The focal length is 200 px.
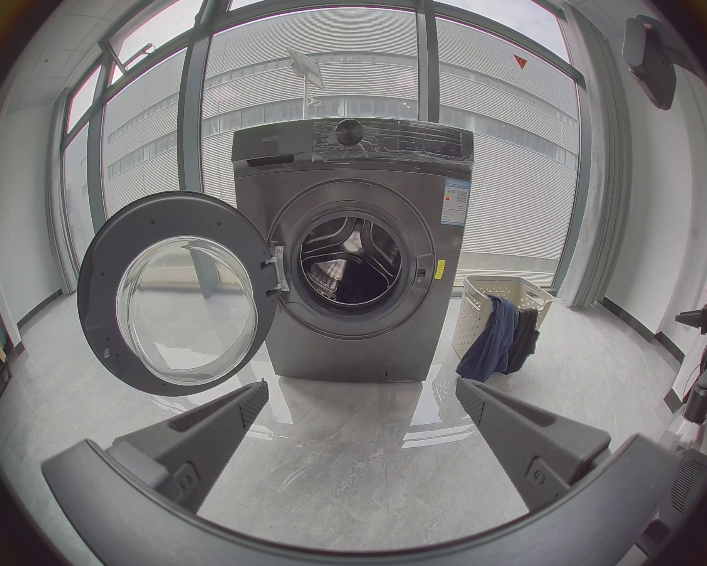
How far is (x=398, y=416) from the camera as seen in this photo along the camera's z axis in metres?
0.590

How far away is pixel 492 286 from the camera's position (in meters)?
0.824

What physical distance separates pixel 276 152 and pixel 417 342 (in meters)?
0.659

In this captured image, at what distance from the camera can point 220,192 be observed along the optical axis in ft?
3.748

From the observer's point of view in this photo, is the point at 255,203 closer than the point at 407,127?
No

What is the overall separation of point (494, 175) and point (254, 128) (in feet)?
4.603

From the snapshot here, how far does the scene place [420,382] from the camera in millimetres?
718

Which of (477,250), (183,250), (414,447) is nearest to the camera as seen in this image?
(183,250)

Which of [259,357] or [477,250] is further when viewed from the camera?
[477,250]

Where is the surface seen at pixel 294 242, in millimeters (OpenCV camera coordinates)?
(-150, -104, 495)

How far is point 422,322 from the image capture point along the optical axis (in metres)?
0.577

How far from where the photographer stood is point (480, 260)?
1.322 metres

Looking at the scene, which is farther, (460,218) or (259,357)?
(259,357)

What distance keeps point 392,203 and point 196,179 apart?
136.4 cm

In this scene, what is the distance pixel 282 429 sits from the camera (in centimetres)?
53.8

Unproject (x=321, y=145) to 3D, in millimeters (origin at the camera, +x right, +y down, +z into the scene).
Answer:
(-71, -300, 382)

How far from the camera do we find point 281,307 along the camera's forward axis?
57.6 centimetres

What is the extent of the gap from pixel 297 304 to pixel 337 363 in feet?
0.848

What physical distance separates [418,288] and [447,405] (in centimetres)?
46.5

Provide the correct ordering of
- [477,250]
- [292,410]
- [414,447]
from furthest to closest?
[477,250] > [292,410] > [414,447]

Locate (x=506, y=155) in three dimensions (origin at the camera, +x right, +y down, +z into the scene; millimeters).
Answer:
(1027, -859, 988)

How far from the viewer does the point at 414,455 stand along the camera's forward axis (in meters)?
0.463

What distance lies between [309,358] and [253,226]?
465mm
